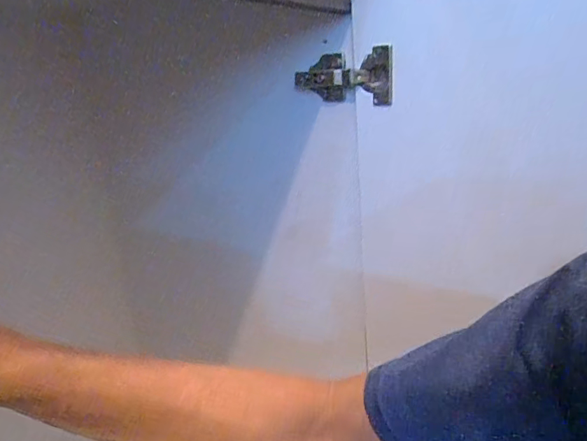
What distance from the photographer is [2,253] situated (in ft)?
2.03

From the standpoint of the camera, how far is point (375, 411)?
300 millimetres

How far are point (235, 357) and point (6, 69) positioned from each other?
0.48 metres

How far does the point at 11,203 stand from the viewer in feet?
2.01

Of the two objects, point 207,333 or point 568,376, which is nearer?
point 568,376

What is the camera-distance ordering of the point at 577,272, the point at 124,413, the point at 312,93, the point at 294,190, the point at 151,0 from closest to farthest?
the point at 577,272 < the point at 124,413 < the point at 151,0 < the point at 312,93 < the point at 294,190

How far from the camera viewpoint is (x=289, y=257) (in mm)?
682

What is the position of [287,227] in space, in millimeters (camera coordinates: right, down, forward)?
(-9, 10, 669)

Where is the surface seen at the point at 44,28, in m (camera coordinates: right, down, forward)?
(-0.265, -0.204, 0.498)

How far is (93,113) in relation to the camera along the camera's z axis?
0.60 metres

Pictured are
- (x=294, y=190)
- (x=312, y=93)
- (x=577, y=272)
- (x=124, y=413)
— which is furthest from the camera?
(x=294, y=190)

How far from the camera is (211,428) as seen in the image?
29.9 centimetres

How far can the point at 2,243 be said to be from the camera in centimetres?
61.8

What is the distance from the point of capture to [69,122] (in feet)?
1.96

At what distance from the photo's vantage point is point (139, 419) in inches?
11.06

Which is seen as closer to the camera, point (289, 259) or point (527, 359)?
point (527, 359)

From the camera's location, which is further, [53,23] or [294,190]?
[294,190]

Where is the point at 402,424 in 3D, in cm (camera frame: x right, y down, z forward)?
(6.8, 12.7, 29.2)

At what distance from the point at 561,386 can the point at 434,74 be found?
1.194 ft

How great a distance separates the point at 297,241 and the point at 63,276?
0.33 meters

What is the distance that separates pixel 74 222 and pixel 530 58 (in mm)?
606

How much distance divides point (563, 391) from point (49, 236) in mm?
618

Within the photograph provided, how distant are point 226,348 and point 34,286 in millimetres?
282
